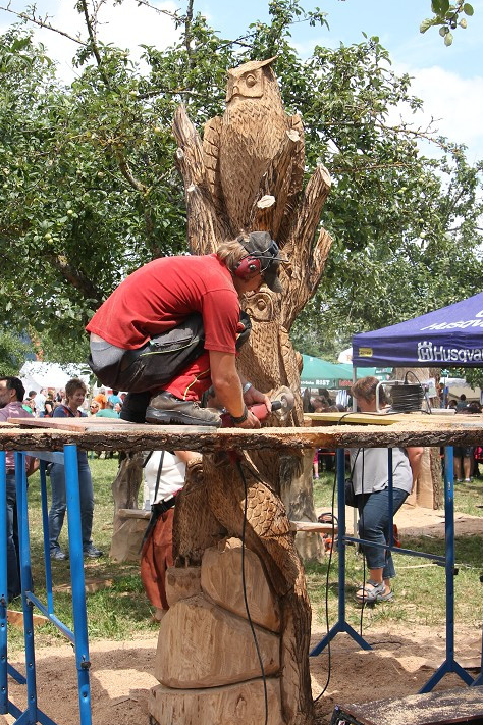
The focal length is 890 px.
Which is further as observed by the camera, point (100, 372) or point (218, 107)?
point (218, 107)

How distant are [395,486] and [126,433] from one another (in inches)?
185

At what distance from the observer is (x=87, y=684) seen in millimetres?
3656

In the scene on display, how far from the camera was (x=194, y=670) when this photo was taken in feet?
16.2

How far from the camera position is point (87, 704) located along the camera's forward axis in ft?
11.8

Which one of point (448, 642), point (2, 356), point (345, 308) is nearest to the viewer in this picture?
point (448, 642)

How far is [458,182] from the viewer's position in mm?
26805

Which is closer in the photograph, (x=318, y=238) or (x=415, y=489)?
(x=318, y=238)

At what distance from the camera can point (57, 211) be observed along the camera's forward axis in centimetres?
828

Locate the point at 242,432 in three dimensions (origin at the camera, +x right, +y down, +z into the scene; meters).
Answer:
(0.00, 0.31, 3.91)

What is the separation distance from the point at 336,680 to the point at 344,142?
5.39 m

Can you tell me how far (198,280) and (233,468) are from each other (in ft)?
4.18

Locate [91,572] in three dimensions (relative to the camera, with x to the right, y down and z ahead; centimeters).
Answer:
(-158, 221, 944)

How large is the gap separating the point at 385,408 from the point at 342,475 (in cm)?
202

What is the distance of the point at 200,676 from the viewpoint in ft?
16.1

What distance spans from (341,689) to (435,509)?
31.4ft

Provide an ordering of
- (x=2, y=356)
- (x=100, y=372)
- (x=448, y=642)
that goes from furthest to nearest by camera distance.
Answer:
1. (x=2, y=356)
2. (x=448, y=642)
3. (x=100, y=372)

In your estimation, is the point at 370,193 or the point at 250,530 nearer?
the point at 250,530

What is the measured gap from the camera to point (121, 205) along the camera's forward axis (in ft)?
28.1

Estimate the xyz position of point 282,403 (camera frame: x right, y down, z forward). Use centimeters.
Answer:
(23, 23, 509)

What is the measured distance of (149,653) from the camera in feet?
21.8

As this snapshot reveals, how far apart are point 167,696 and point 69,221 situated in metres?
4.73

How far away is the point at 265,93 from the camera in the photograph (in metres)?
6.25
